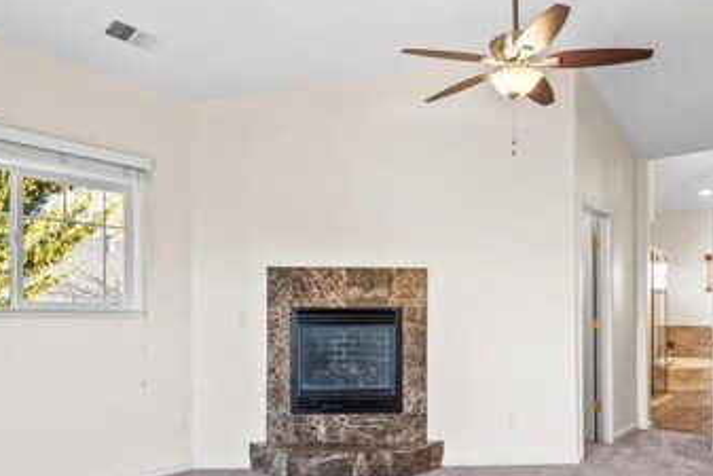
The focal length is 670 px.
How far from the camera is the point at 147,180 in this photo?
461 centimetres

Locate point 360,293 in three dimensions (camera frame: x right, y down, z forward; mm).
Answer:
(28, 405, 4786)

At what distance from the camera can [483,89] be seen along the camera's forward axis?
4995mm

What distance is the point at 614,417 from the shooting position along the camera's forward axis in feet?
18.9

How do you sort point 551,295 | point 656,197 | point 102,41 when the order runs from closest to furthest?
point 102,41
point 551,295
point 656,197

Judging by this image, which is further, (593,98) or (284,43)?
(593,98)

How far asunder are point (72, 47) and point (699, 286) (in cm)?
1105

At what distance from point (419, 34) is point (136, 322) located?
2613 mm

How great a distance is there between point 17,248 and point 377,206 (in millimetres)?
2390

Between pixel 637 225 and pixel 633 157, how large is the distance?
678 millimetres

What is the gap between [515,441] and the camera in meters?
4.76

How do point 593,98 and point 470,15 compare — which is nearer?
point 470,15

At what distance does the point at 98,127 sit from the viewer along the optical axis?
436 cm

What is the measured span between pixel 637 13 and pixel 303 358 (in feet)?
10.1

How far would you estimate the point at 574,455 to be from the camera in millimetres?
4763

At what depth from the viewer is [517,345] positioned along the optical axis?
4.83 metres

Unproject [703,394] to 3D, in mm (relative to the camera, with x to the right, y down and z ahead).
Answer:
(4565, 2080, 8766)

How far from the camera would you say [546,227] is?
16.2 feet

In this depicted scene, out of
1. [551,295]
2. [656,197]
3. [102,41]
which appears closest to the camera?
[102,41]

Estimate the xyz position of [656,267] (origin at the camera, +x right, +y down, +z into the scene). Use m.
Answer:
(5.10, 0.54, 11.52)

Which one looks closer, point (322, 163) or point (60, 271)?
point (60, 271)

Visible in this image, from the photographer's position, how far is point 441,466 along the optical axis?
464 centimetres

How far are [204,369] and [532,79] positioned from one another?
3026mm
